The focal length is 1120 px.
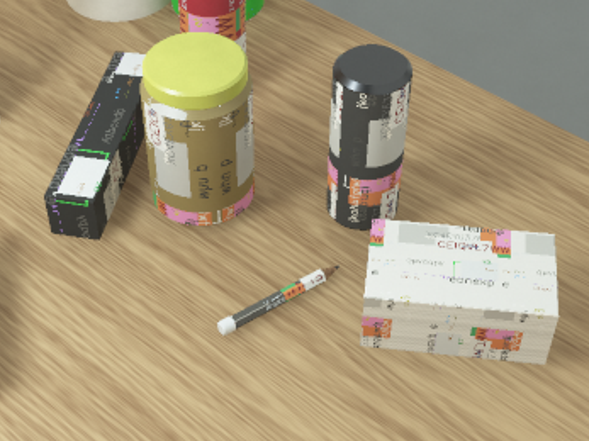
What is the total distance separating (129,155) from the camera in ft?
2.882

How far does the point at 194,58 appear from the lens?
2.560 ft

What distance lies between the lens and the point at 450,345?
748 millimetres

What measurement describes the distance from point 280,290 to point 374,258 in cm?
7.4

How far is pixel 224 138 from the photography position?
0.782 meters

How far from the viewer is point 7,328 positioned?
0.768 metres

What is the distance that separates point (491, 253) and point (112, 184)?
0.286m

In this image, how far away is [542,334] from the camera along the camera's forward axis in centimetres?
73.1

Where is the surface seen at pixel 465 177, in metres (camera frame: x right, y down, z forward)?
(0.132, -0.033, 0.883)

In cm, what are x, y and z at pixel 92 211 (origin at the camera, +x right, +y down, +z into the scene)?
(-14.6, -0.7, 80.8)

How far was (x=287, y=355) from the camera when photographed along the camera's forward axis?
0.754 m

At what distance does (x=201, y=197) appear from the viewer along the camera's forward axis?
0.814 m
